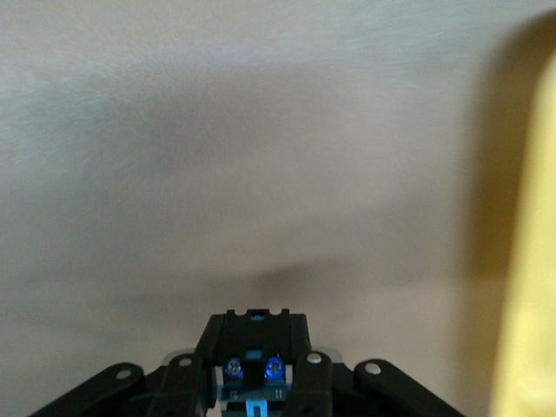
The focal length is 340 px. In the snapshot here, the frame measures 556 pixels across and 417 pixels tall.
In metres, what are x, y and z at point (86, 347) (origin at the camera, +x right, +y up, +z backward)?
(-0.118, -0.083, -0.202)

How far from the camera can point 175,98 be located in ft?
0.48

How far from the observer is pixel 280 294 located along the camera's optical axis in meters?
0.19

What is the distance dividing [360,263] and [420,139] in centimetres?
7.0

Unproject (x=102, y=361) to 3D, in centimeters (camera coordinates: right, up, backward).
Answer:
(-11.1, -9.4, -20.7)

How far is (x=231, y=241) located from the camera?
0.574 ft

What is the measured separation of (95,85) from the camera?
14.5 cm

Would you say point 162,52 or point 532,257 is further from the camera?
point 532,257

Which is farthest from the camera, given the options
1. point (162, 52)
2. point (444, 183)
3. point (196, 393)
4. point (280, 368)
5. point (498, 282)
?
point (498, 282)

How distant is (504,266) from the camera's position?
7.08 inches

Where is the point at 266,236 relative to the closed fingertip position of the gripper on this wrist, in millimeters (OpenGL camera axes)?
(4, 46, -11)

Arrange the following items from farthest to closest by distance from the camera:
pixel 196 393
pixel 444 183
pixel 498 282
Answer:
1. pixel 498 282
2. pixel 444 183
3. pixel 196 393

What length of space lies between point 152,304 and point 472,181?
0.594 ft

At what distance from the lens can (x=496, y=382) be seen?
21.1cm

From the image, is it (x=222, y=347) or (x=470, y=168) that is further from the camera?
(x=470, y=168)

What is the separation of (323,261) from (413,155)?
0.07 meters

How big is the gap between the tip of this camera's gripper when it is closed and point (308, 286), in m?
0.04

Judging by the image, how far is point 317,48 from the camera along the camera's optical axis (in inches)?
5.53

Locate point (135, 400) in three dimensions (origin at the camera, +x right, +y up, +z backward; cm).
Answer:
(-4.5, -5.9, -10.4)

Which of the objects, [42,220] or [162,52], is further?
[42,220]

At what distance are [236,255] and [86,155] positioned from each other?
87 mm

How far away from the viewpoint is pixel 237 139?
15.5 cm

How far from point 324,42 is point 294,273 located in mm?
114

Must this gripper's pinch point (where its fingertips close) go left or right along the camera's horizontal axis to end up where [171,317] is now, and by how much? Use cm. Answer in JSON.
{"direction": "left", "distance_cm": 5.2}

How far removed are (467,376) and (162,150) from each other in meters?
0.23

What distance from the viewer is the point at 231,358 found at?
0.12 m

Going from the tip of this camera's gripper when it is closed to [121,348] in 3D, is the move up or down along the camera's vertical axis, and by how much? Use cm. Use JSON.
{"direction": "down", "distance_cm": 2.5}
